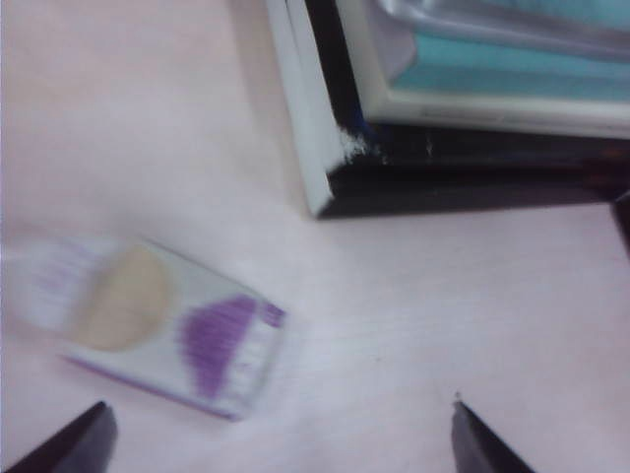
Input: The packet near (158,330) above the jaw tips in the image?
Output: Yes.
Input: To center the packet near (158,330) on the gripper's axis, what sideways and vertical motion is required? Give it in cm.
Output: The gripper should go 5.9 cm left and 4.3 cm down.
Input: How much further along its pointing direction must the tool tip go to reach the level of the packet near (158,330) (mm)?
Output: Something like 77 mm.
